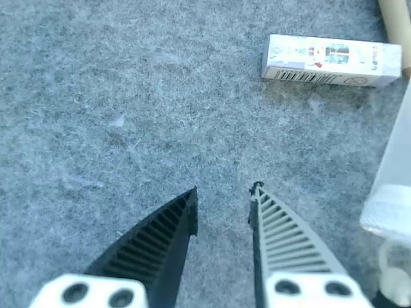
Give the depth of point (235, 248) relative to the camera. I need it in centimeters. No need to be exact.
16 centimeters.
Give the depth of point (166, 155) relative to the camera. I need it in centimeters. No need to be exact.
16 centimeters.
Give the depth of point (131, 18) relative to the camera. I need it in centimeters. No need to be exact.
18 centimeters.
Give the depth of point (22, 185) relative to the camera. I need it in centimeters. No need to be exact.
16 centimeters.
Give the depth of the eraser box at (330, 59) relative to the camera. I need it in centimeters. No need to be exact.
15 centimeters.
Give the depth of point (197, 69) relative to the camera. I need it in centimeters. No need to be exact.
17 centimeters.
